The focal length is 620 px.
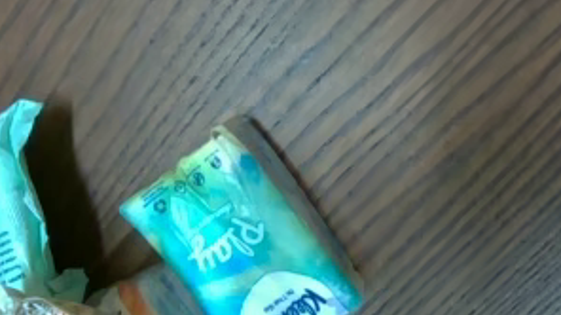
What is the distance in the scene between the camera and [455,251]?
21.4 centimetres

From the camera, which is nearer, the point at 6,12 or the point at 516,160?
the point at 516,160

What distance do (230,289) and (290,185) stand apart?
0.134 feet

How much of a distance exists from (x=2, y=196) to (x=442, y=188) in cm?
15.0

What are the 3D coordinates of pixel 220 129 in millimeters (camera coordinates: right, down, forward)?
(-19, -9, 198)

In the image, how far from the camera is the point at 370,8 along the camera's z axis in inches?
8.32

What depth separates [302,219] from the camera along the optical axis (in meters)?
0.20

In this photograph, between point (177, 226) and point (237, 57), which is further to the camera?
point (237, 57)

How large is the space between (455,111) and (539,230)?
4.9 cm

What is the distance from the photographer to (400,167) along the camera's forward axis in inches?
8.44

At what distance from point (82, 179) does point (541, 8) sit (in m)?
0.17

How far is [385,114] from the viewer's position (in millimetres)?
214

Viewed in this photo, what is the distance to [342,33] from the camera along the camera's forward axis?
214mm

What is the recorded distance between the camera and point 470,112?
0.685 feet

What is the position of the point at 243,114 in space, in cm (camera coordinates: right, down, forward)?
(-1.3, -1.5, 22.2)

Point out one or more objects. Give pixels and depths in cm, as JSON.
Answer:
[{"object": "teal tissue pack", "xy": [241, 274], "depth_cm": 19.7}]

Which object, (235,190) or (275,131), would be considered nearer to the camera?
(235,190)

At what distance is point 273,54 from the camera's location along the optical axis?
0.716 feet
